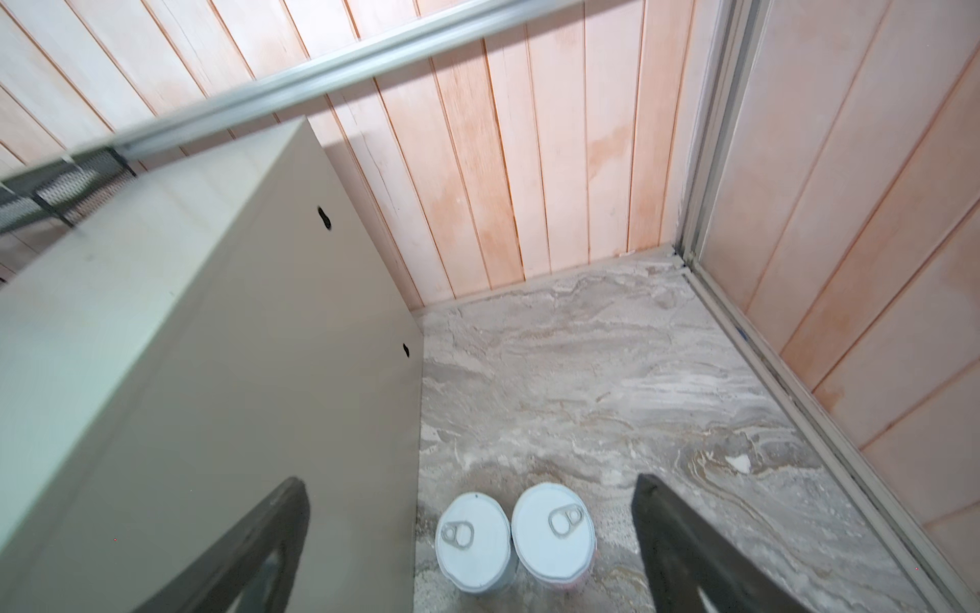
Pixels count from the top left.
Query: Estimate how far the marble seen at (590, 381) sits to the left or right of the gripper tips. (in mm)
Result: Right by 173 millimeters.
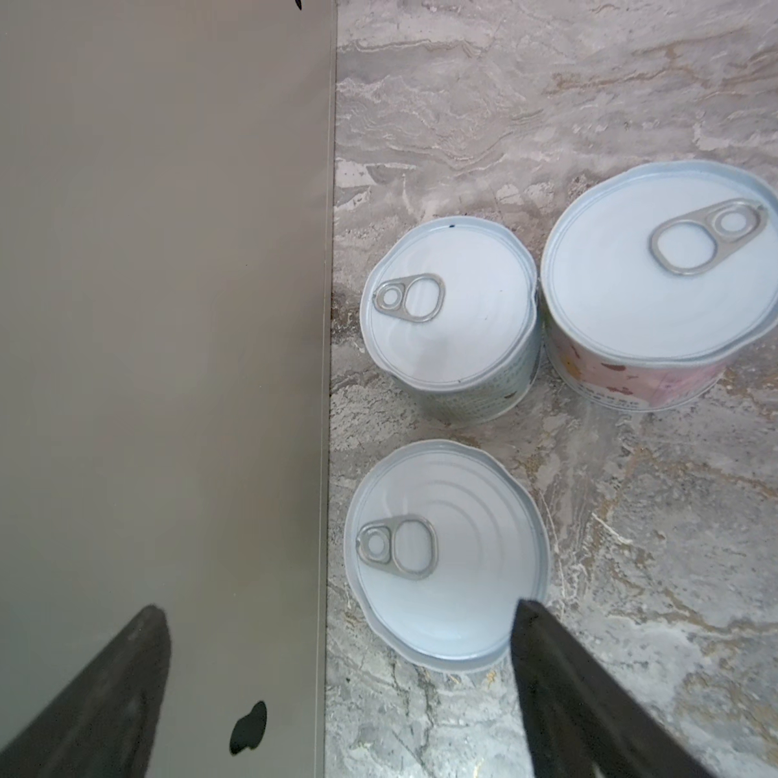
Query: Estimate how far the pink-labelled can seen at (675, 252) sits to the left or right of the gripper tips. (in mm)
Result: Right by 123 millimeters.
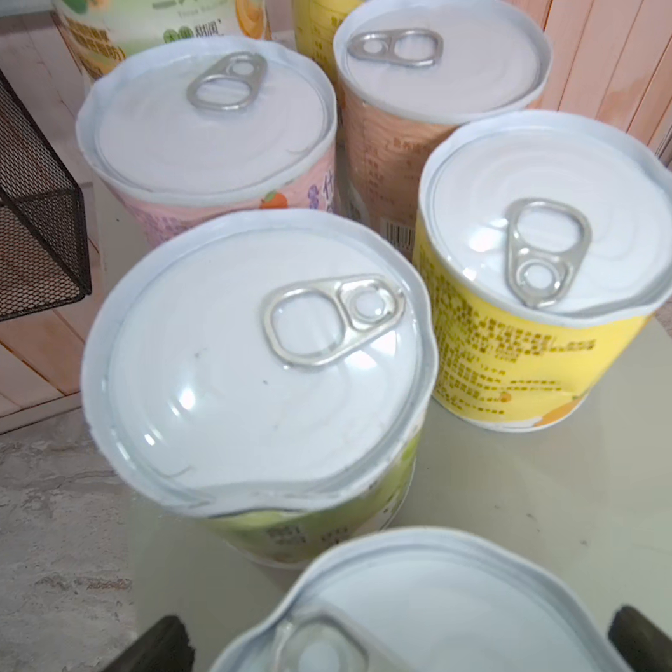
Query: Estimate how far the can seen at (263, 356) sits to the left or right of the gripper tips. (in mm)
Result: Left by 28 millimeters.
